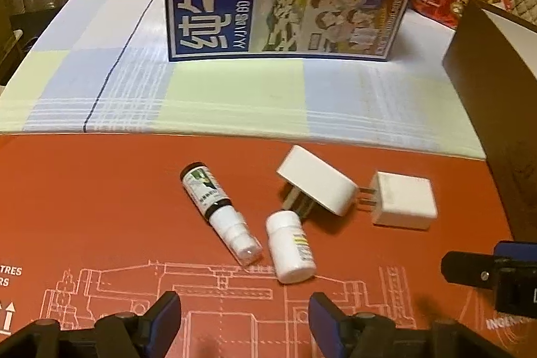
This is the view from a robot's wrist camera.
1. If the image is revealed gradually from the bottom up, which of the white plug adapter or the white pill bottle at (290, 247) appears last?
the white plug adapter
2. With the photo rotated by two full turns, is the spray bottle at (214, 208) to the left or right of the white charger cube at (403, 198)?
left
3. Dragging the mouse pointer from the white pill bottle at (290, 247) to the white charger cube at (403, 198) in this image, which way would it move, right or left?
right
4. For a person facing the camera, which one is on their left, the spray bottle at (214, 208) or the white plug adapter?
the white plug adapter
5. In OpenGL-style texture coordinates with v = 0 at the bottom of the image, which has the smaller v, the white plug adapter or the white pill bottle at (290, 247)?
the white pill bottle
